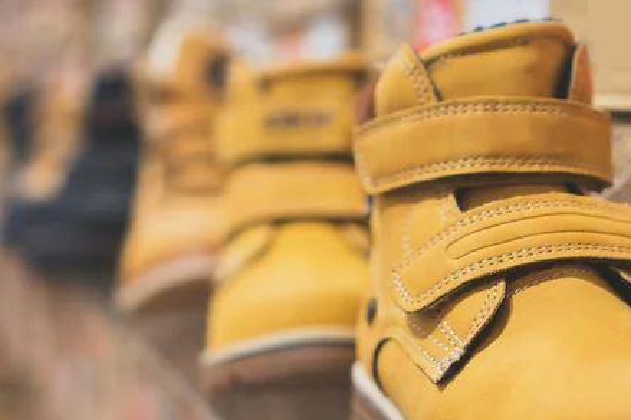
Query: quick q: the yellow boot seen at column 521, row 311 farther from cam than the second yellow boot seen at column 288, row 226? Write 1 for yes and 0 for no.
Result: 0
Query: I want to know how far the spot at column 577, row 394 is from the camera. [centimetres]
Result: About 40.7 centimetres.
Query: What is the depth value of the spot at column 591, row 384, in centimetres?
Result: About 40.7 centimetres.
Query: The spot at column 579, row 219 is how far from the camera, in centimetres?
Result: About 44.1 centimetres.
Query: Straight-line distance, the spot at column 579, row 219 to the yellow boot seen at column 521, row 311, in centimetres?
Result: About 3.1 centimetres.
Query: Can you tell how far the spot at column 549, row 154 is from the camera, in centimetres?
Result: About 45.7 centimetres.
